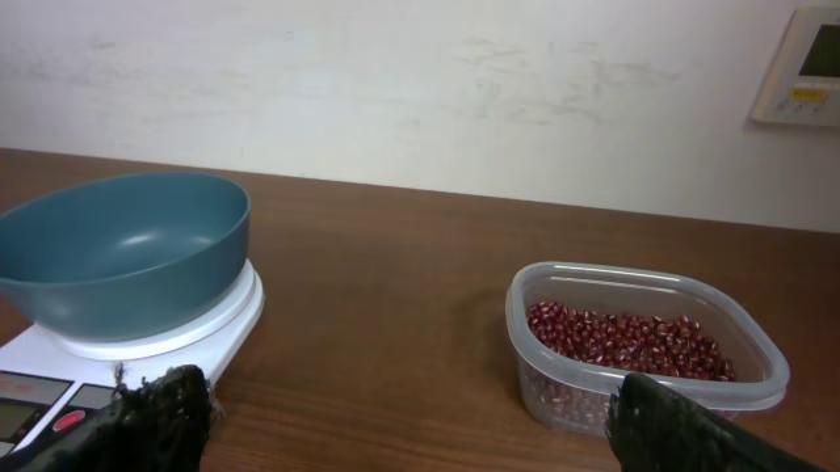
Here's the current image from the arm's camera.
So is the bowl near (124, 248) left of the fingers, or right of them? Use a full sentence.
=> With respect to the fingers, the bowl near (124, 248) is located on the left.
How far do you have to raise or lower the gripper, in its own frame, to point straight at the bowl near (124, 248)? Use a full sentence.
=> The gripper's vertical error to the bowl near (124, 248), expressed in its own frame, is 9.0 centimetres down.
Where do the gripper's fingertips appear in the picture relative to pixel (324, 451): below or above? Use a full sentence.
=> The gripper's fingertips appear above pixel (324, 451) in the picture.
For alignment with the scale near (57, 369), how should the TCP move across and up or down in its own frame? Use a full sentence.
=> The alignment correction needed for the scale near (57, 369) in gripper coordinates is 24.0 centimetres to the left and 12.7 centimetres down.
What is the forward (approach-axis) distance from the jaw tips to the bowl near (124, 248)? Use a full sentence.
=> Along the tool axis, the bowl near (124, 248) sits beyond the tool tip by 25.3 centimetres.
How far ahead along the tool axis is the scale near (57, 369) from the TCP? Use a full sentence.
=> Counting only the direction the gripper points, the scale near (57, 369) is ahead of the jaw tips by 14.5 centimetres.
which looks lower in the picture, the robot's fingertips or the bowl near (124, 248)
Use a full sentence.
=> In the picture, the robot's fingertips appear lower than the bowl near (124, 248).
